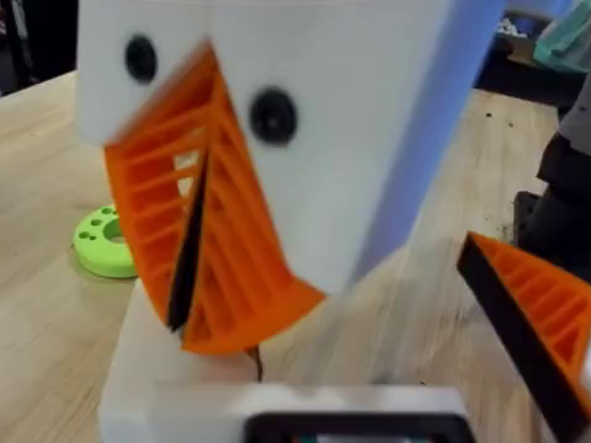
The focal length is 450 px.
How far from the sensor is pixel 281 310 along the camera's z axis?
0.117 m

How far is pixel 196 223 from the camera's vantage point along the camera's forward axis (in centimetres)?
13.1

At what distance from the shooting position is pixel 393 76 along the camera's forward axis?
78 millimetres

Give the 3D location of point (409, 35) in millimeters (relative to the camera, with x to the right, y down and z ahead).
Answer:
(18, -30, 75)

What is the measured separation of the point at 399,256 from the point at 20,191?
39.9cm

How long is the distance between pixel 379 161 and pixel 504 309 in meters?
0.093

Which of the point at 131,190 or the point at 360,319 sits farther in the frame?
the point at 360,319

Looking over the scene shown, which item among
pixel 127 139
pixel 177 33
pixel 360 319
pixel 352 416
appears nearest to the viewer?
pixel 352 416

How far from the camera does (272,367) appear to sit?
13.00 inches

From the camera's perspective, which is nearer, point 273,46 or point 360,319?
point 273,46

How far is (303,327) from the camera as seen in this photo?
365mm

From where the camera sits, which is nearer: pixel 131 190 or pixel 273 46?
pixel 273 46

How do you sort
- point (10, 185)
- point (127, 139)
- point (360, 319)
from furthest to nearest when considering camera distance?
point (10, 185)
point (360, 319)
point (127, 139)

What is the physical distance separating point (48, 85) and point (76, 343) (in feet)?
1.690

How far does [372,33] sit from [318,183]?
0.029 metres

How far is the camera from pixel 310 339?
0.357 meters

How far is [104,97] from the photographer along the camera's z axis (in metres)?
0.125

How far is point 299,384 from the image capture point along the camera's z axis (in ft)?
1.059

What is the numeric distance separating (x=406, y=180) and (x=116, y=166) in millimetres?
92

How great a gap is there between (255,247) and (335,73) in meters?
0.050

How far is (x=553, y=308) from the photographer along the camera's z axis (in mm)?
155

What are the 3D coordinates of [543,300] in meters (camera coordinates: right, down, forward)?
(0.080, 0.026, 0.153)

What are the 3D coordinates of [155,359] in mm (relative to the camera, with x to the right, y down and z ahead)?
(-41, 41, 128)
